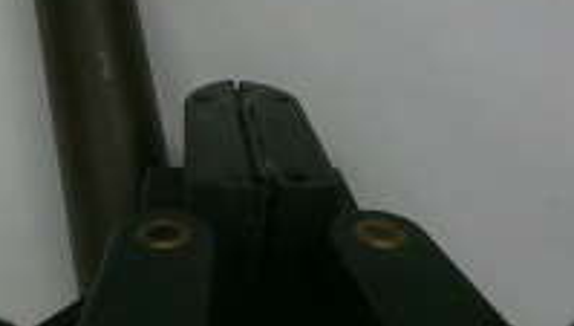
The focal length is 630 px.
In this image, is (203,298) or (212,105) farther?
(212,105)

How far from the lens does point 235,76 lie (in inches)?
4.95

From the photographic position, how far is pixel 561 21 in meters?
0.153

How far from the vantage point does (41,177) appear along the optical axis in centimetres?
11.0

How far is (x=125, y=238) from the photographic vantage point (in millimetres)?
67

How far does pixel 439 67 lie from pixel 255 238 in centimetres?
7.8

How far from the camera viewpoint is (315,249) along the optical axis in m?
0.078

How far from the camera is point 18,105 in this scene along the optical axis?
0.364 ft

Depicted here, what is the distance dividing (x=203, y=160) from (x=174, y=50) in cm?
4.9

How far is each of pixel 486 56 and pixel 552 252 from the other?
43mm

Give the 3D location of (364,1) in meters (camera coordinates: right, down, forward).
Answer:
(0.016, -0.035, 0.138)

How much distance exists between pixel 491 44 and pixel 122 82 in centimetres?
9.1

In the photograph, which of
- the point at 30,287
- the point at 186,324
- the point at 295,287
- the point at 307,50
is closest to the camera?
the point at 186,324

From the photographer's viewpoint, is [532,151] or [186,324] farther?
[532,151]

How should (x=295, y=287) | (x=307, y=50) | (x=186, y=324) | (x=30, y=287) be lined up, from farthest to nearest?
1. (x=307, y=50)
2. (x=30, y=287)
3. (x=295, y=287)
4. (x=186, y=324)

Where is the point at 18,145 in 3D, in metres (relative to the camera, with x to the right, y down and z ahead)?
(-0.049, -0.003, 0.110)

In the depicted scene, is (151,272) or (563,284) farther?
(563,284)

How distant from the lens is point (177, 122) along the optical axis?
0.110 meters

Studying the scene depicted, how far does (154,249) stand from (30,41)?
0.067 meters

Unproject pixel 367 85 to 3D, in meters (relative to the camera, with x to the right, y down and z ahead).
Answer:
(0.016, -0.017, 0.135)

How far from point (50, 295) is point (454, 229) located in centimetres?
8.0

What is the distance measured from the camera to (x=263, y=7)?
0.130 meters

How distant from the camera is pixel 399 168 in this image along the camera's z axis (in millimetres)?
134
